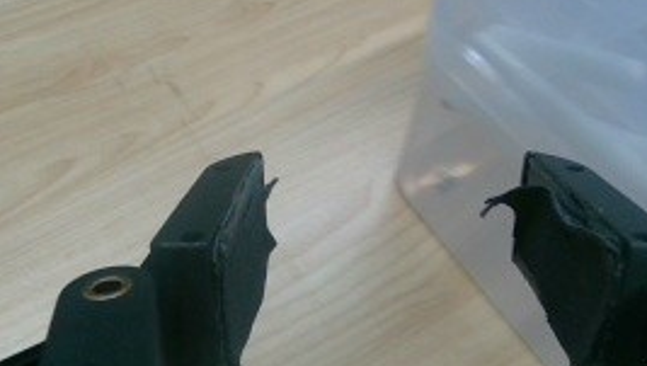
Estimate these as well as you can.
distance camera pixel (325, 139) 12.2 inches
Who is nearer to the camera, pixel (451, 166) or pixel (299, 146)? pixel (451, 166)
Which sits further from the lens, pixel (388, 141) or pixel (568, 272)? pixel (388, 141)
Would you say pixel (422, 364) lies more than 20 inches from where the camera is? no
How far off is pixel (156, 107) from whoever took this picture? 12.4 inches
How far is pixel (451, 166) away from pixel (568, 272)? 6.3 inches
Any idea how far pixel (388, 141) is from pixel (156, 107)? 5.5 inches
